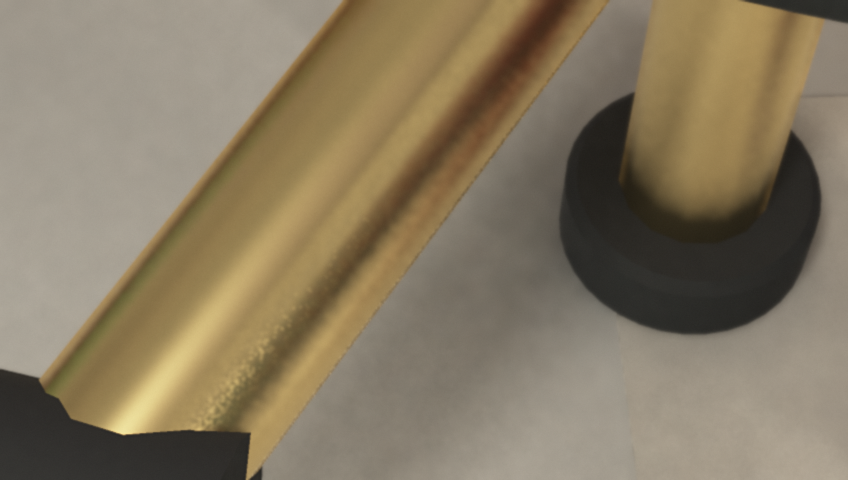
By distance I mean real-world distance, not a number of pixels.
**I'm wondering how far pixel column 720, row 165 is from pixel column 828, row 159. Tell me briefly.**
Approximately 12.0 cm.

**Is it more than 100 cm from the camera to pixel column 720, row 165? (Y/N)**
N

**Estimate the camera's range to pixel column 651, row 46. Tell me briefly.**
Roughly 62.4 cm from the viewpoint.

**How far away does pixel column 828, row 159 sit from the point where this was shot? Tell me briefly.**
Roughly 74.9 cm.

